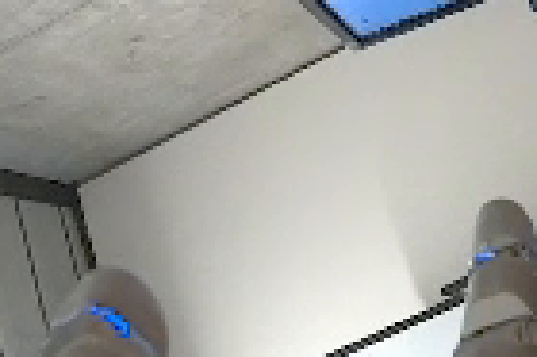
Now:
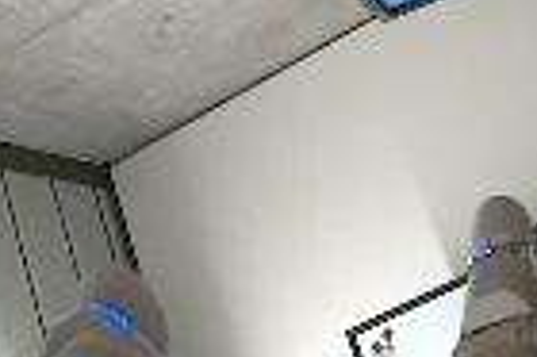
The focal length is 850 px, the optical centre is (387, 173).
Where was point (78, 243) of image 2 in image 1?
[41, 264]
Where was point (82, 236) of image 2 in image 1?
[45, 256]
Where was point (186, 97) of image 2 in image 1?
[156, 119]
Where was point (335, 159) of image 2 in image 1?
[307, 185]
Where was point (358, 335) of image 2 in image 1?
out of view
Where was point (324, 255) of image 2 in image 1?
[293, 282]
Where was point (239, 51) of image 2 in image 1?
[212, 74]
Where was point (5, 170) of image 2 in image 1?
out of view
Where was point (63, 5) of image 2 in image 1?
[30, 22]
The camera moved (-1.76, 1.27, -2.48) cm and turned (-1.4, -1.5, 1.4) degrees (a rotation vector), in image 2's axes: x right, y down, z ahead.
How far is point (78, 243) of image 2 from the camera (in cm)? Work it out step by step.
Match in image 1: (41, 264)
Lens distortion: small, but non-square pixels can throw off triangulation
Estimated depth ≈ 243.7 cm
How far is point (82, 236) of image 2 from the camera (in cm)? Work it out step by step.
Match in image 1: (45, 256)
Lens distortion: small, but non-square pixels can throw off triangulation
Estimated depth ≈ 246.8 cm
